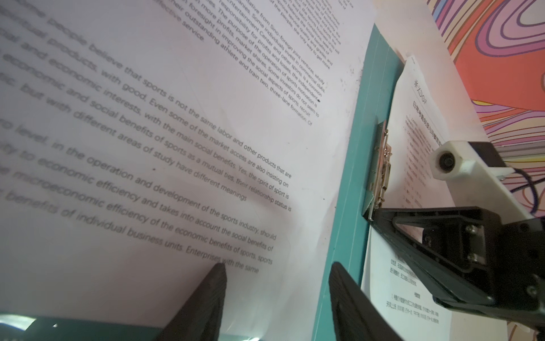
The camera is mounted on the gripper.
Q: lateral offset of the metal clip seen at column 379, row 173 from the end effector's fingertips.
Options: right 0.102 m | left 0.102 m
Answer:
right 0.102 m
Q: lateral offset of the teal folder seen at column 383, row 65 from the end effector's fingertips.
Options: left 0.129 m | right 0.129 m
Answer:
right 0.129 m
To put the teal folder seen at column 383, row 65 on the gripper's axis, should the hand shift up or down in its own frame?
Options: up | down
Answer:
up
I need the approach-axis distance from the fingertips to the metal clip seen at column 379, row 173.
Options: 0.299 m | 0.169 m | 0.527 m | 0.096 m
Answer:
0.096 m
